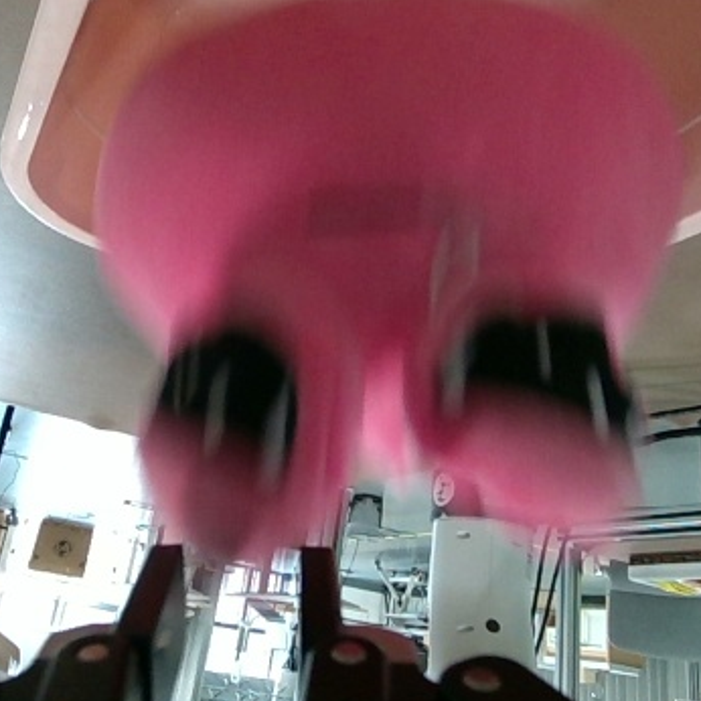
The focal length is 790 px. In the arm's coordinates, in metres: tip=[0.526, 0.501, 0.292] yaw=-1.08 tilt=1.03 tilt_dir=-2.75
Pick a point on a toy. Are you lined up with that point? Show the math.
Toy: pixel (385, 211)
Going straight down, the gripper lands at: (291, 330)
Gap right in the picture ≈ 0.020 m
Gap up in the picture ≈ -0.005 m (as if seen from straight overhead; perspective puts the point's pixel above the landing spot)
Picture right, in the arm's axes = (cos(yaw), sin(yaw)) = (cos(-1.08), sin(-1.08)) = (0.471, -0.882)
Picture up, in the arm's axes = (-sin(yaw), cos(yaw)) = (0.882, 0.471)
Move = gap right × picture right + gap up × picture up = 0.020 × (0.471, -0.882) + (-0.005) × (0.882, 0.471) = (0.005, -0.020) m
New position = tip + move = (0.526, 0.501) + (0.005, -0.020) = (0.531, 0.481) m
Length of the move = √(0.005² + (-0.020)²) = 0.021 m
Lined up (within 0.02 m)? 0.021 ≥ 0.02, so no
